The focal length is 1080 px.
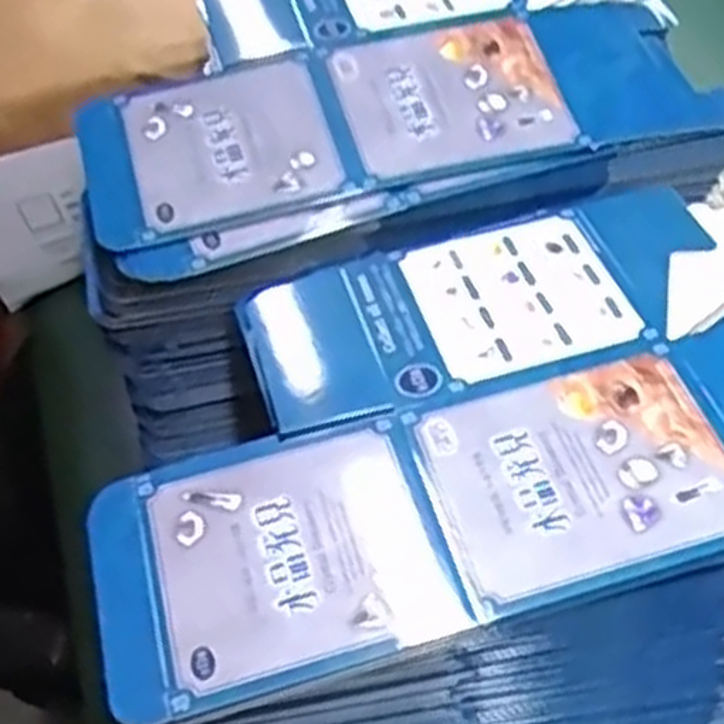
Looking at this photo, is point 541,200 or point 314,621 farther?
point 541,200

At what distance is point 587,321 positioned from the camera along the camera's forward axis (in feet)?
1.162

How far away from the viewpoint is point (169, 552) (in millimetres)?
306

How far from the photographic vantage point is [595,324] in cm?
35.2

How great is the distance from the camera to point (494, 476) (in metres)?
0.311

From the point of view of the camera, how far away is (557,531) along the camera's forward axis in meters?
0.294

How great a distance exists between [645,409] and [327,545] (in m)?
0.104

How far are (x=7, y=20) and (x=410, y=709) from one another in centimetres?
42.1

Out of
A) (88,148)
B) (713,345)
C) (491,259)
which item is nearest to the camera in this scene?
(713,345)

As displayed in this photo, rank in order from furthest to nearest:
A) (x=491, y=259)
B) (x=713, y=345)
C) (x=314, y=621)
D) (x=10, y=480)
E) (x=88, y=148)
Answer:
(x=10, y=480) > (x=88, y=148) > (x=491, y=259) > (x=713, y=345) > (x=314, y=621)

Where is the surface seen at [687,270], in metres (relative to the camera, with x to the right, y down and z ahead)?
(0.111, -0.031, 0.364)

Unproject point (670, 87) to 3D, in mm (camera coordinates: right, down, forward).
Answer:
(122, -108, 426)

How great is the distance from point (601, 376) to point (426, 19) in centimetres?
19.2

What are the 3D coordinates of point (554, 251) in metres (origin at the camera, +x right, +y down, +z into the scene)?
(0.068, -0.039, 0.381)

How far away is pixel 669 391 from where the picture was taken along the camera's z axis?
32.5 centimetres

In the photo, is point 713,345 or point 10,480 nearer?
point 713,345

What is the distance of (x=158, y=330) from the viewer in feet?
1.431

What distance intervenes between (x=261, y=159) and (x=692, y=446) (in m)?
0.195

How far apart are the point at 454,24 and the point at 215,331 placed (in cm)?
15.6

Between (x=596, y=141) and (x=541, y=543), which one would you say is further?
(x=596, y=141)

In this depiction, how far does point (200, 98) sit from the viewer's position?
43.2 cm

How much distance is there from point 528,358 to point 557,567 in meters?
0.082

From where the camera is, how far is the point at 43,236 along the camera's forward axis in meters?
0.573
